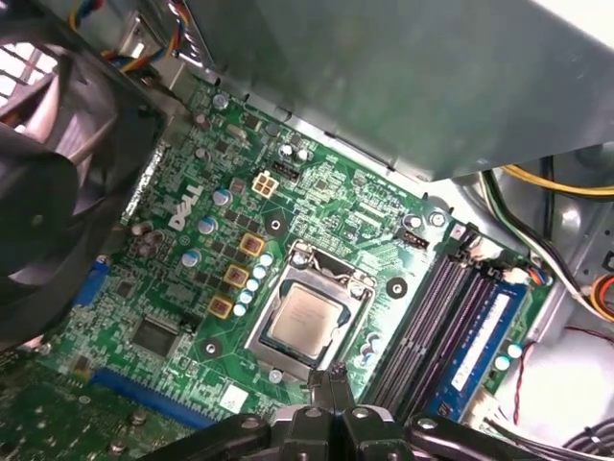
**Question:** Find the distance between the square cpu at [305, 320] and pixel [2, 128]. Report lengths in centimetres. Return JSON.
**Answer:** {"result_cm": 15.1}

**Question:** The green board at [326, 192] vs pixel [585, 38]: is the first one nearer the camera? Return JSON.
**Answer:** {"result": false}

**Question:** what depth is the square cpu at [305, 320] at
Report lengths in centimetres. Return JSON.
**Answer:** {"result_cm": 20.3}

